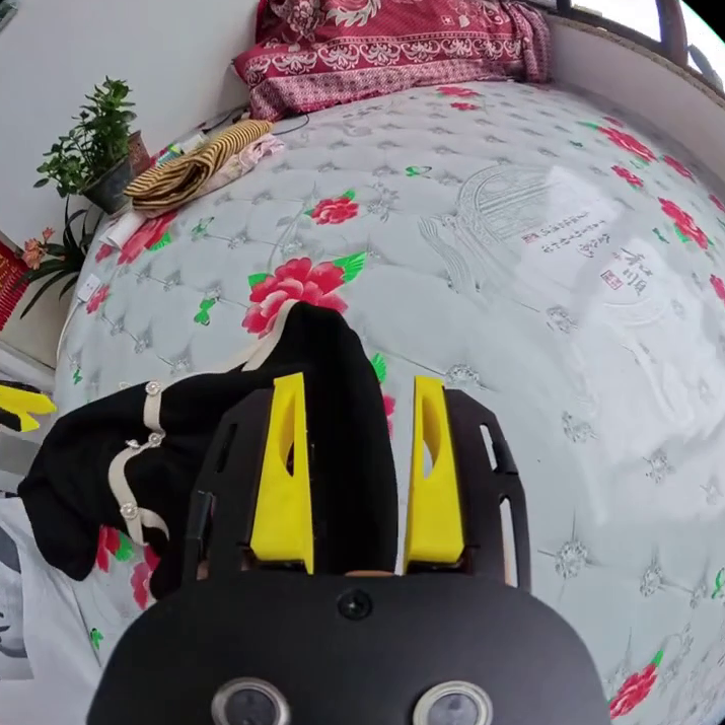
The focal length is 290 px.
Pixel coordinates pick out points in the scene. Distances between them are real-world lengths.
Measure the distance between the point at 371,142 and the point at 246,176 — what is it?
0.806ft

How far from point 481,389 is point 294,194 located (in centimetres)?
39.1

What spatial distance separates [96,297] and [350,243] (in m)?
0.52

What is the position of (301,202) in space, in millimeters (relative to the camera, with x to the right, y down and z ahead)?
(-86, -239, 387)

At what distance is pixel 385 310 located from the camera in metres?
0.27

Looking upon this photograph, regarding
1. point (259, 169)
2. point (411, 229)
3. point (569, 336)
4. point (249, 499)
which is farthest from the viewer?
point (259, 169)

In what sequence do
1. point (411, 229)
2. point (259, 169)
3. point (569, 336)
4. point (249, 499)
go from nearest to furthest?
point (249, 499)
point (569, 336)
point (411, 229)
point (259, 169)

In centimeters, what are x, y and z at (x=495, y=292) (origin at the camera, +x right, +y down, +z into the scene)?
(13.1, -7.0, 26.5)

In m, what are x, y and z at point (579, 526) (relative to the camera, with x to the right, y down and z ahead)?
(0.170, 0.119, 0.162)

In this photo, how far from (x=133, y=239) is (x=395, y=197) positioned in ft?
1.84

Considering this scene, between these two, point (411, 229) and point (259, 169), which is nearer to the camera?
point (411, 229)

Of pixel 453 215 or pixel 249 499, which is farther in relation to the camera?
pixel 453 215

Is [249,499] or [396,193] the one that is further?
[396,193]

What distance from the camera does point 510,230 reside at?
0.30 m

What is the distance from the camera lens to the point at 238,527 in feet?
0.19

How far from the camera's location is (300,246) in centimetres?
33.8

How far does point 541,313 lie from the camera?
0.811 feet

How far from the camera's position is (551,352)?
0.750ft

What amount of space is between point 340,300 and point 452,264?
124 mm

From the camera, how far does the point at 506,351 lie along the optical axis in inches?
9.28

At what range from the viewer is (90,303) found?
1.358ft

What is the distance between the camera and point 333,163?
43.2 centimetres

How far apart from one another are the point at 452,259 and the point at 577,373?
16.8 cm
